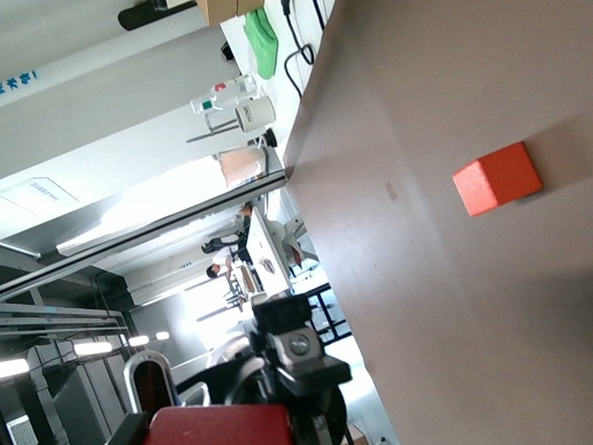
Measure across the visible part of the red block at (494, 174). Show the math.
Real size: about 4.7 cm
Edge pixels: (487, 155), (506, 202)
Size in pixels = sqrt((506 - 487)^2 + (202 - 155)^2) = 51 px
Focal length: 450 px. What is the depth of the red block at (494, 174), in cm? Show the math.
Distance from the camera = focal length * real size / size in pixels = 450 * 4.7 / 51 = 41.5 cm
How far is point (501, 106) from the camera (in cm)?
42.7
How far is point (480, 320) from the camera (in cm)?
62.4
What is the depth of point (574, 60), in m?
0.338
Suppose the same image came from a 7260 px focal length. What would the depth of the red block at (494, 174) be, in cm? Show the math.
Distance from the camera = focal length * real size / size in pixels = 7260 * 4.7 / 51 = 669.1 cm
